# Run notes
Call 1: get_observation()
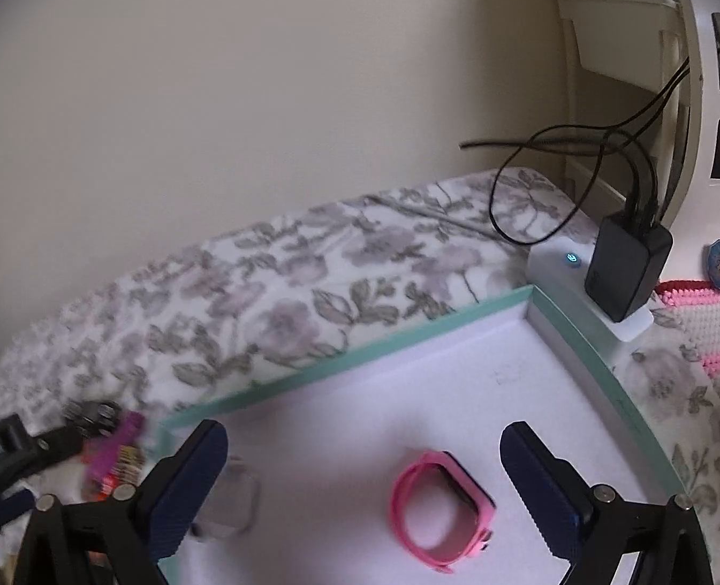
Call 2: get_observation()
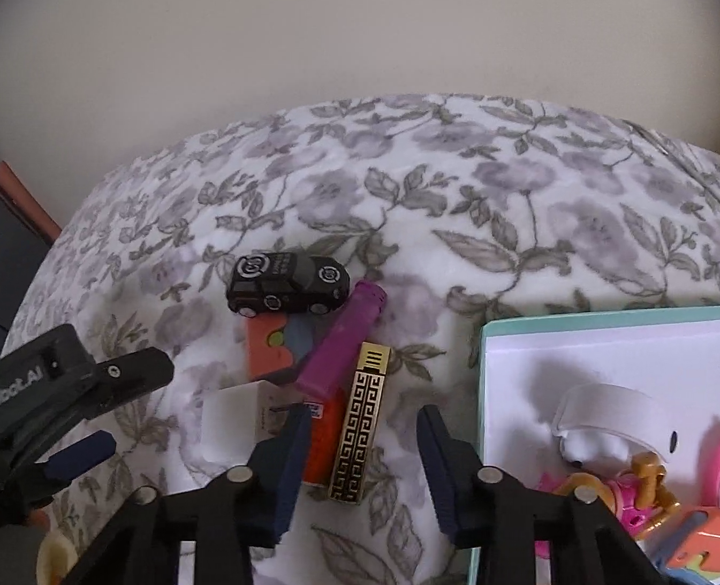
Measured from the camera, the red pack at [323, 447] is 14 cm away.
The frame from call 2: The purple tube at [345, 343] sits 17 cm from the camera.
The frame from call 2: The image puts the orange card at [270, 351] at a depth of 18 cm.
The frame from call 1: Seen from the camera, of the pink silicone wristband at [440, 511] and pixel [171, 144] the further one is pixel [171, 144].
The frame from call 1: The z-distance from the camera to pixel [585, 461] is 14 cm.
